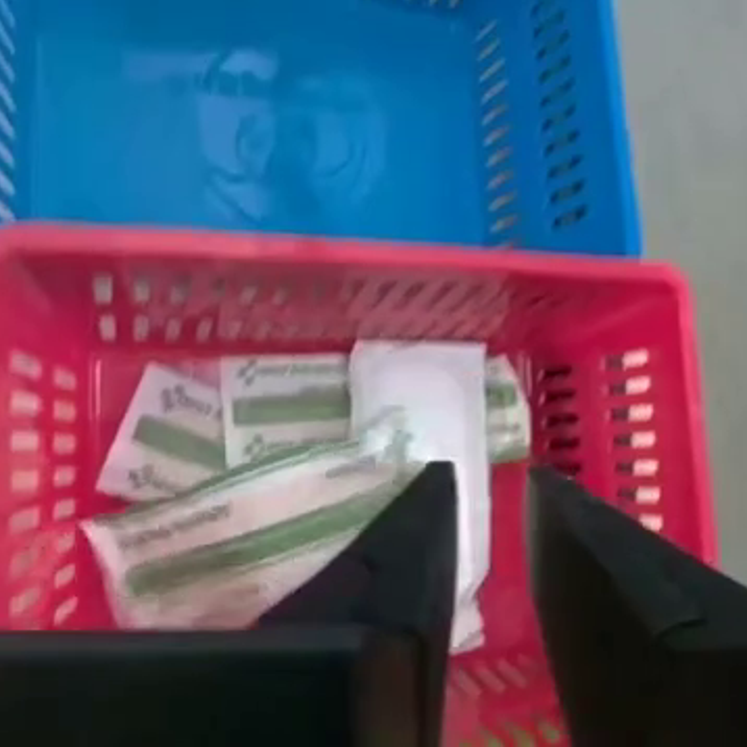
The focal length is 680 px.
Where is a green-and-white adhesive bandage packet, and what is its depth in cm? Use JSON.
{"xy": [284, 391], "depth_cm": 17.8}
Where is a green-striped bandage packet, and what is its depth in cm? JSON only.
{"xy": [167, 447], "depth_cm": 16.6}
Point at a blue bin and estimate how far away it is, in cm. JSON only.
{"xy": [364, 117], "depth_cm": 20.1}
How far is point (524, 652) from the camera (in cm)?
18.6
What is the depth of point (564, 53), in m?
0.180
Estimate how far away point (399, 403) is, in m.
0.179
